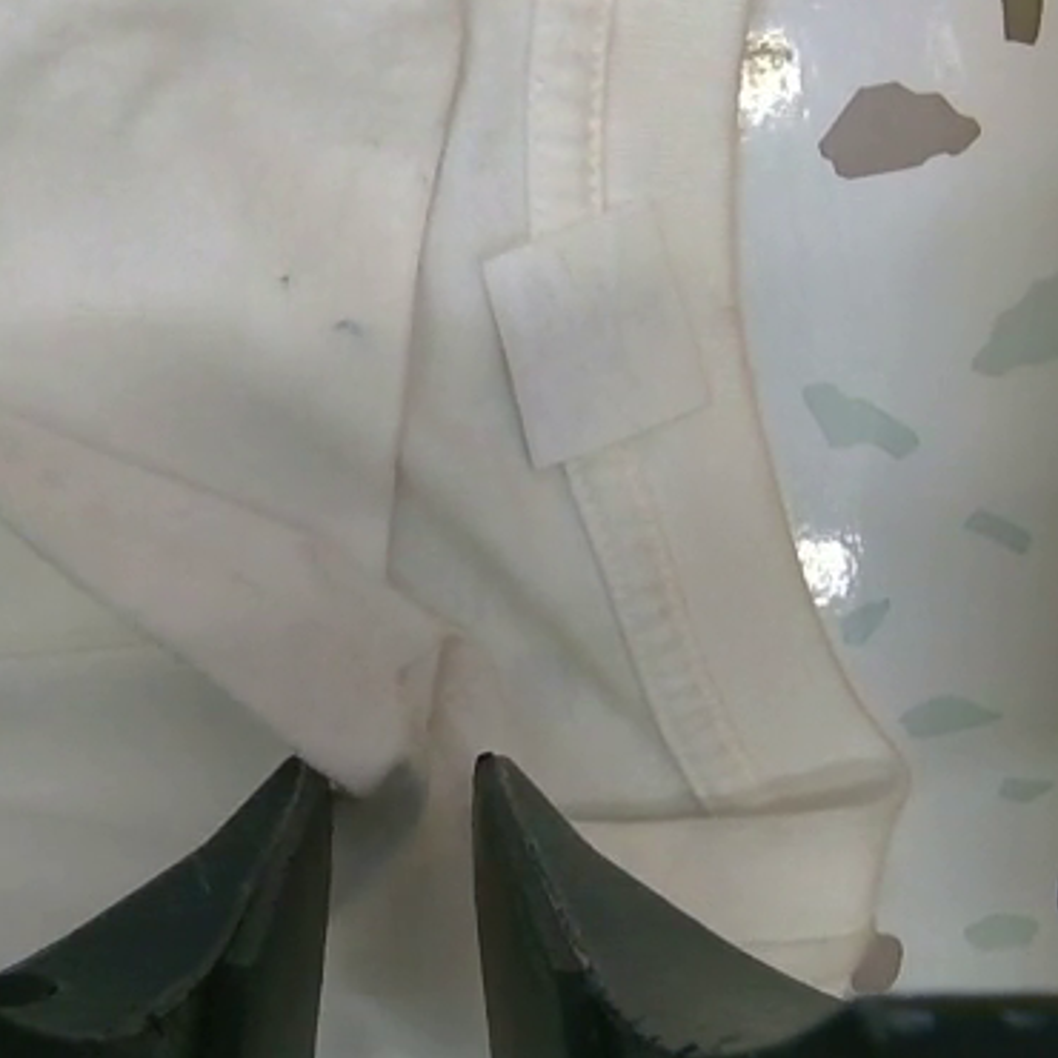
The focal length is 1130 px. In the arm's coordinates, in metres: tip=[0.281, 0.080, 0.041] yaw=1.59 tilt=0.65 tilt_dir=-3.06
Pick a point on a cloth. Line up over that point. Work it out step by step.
Cloth: pixel (1, 418)
Going straight down, the gripper lands at: (405, 747)
Offset right in the picture ~ -0.057 m
Offset up in the picture ~ 0.047 m
Picture right, in the arm's axes = (cos(yaw), sin(yaw)) = (cos(1.59), sin(1.59)) = (-0.019, 1.000)
Picture up, in the arm's axes = (-sin(yaw), cos(yaw)) = (-1.000, -0.019)
Move = offset right * picture right + offset up * picture up = -0.057 * (-0.019, 1.000) + 0.047 * (-1.000, -0.019) = (-0.046, -0.058) m
Goal = tip + move = (0.281, 0.080) + (-0.046, -0.058) = (0.235, 0.022) m
Distance to move = sqrt((-0.046)**2 + (-0.058)**2) = 0.074 m
Lined up to begin with (within 0.02 m)? 0.074 >= 0.02, so no
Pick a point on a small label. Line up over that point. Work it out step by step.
Small label: pixel (599, 344)
Going straight down, the gripper lands at: (405, 747)
Offset right in the picture ~ 0.028 m
Offset up in the picture ~ 0.057 m
Picture right, in the arm's axes = (cos(yaw), sin(yaw)) = (cos(1.59), sin(1.59)) = (-0.019, 1.000)
Picture up, in the arm's axes = (-sin(yaw), cos(yaw)) = (-1.000, -0.019)
Move = offset right * picture right + offset up * picture up = 0.028 * (-0.019, 1.000) + 0.057 * (-1.000, -0.019) = (-0.058, 0.027) m
Goal = tip + move = (0.281, 0.080) + (-0.058, 0.027) = (0.223, 0.107) m
Distance to move = sqrt((-0.058)**2 + 0.027**2) = 0.064 m
Lined up to begin with (within 0.02 m)? 0.064 >= 0.02, so no
